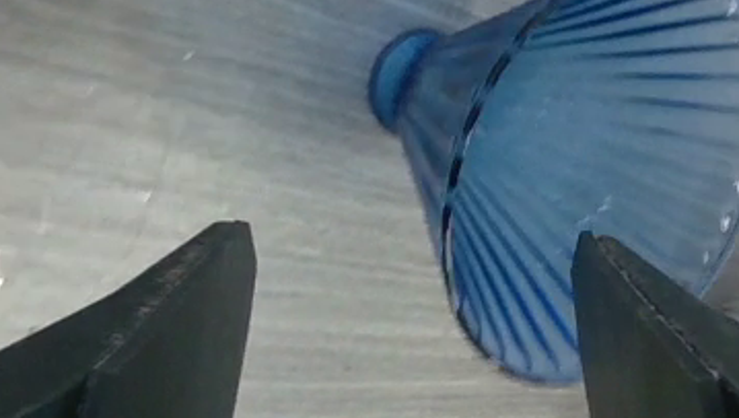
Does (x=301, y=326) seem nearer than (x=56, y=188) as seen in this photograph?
No

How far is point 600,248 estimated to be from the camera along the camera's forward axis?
0.421ft

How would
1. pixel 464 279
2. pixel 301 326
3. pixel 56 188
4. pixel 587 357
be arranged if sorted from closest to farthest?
pixel 587 357, pixel 464 279, pixel 56 188, pixel 301 326

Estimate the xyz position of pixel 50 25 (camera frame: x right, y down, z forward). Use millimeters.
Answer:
(-66, -38, 186)

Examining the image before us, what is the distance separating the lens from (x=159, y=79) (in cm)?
20.3

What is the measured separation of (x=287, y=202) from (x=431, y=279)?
61 millimetres

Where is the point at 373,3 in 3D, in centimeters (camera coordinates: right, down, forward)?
(0.1, -5.3, 22.6)

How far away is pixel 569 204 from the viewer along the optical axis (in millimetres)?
223

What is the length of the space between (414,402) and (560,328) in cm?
9.8

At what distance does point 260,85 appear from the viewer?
21.7 centimetres

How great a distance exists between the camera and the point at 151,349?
96mm

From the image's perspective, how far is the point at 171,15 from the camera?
19.8cm

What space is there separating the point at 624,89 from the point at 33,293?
14.4 cm

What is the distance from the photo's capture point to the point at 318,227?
244 millimetres

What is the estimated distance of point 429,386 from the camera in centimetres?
29.2

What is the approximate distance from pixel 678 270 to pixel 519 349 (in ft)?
0.17

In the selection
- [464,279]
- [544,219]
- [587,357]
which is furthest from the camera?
[544,219]

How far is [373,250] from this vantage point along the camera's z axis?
0.843ft

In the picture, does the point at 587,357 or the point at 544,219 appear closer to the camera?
the point at 587,357

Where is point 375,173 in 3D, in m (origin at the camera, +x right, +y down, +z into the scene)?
(0.002, -0.010, 0.247)

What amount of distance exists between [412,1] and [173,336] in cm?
15.0

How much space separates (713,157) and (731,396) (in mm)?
144

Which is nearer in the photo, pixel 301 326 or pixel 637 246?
pixel 637 246
